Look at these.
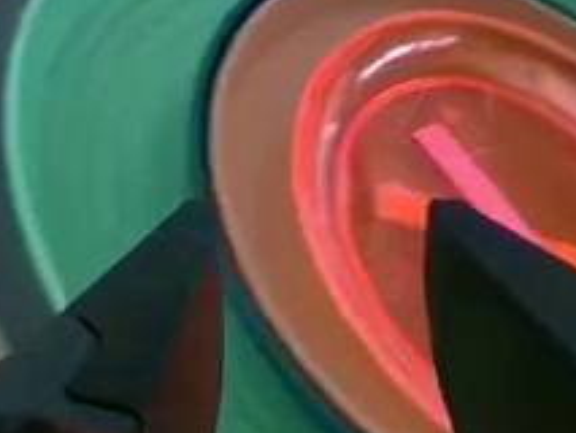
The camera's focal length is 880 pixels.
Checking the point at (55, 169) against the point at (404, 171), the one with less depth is the point at (55, 169).
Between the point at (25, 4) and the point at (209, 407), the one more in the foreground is the point at (209, 407).
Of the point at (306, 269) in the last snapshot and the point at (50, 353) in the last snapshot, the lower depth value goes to the point at (50, 353) in the last snapshot.
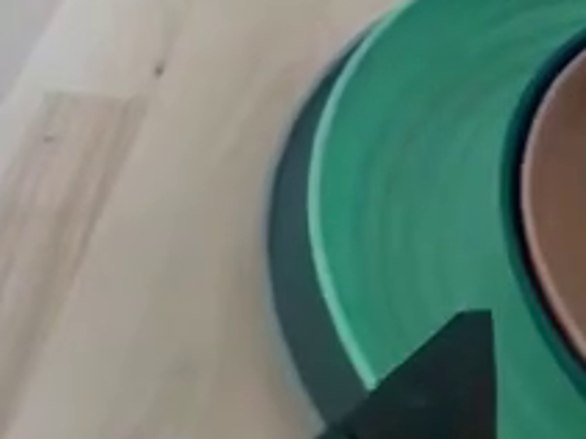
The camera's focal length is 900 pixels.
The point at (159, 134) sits 31.8 centimetres from the camera.
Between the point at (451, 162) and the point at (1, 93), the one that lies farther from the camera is the point at (1, 93).
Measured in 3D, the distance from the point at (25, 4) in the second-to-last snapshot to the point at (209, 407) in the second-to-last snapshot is 17.8 centimetres.
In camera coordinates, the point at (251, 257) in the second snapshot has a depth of 28.0 centimetres.
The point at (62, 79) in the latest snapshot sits 34.1 centimetres from the camera.
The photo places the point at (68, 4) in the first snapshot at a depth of 24.6 centimetres.
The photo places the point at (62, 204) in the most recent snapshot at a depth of 30.2 centimetres.
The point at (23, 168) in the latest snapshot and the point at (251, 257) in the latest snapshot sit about 8.3 centimetres from each other.
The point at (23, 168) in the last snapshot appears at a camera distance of 31.3 centimetres.
